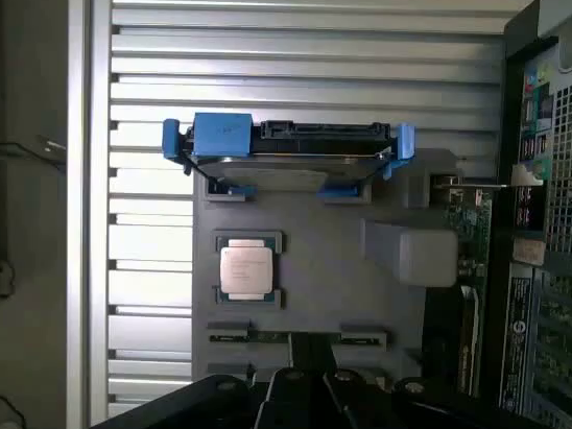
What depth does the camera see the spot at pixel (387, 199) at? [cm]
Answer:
34.2 centimeters
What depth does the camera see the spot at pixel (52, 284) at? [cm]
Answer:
116.5 centimeters
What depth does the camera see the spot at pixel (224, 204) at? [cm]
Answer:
34.2 centimeters
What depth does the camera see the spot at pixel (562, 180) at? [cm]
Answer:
27.9 centimeters
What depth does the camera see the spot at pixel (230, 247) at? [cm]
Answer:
33.1 centimeters
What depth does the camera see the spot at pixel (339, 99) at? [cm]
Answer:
35.1 centimeters
